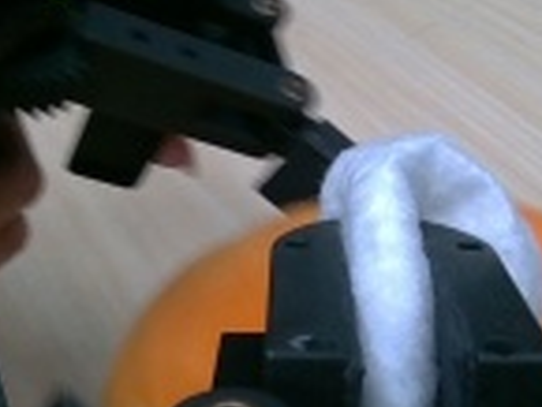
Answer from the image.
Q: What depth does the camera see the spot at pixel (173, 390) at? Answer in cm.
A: 12.1
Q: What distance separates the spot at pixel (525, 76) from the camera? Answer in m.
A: 0.359
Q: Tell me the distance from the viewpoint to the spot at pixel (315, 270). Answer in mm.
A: 90
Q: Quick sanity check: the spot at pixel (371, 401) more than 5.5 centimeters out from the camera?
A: Yes.
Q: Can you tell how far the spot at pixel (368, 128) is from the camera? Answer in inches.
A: 13.2
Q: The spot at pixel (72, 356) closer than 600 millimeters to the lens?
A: Yes.
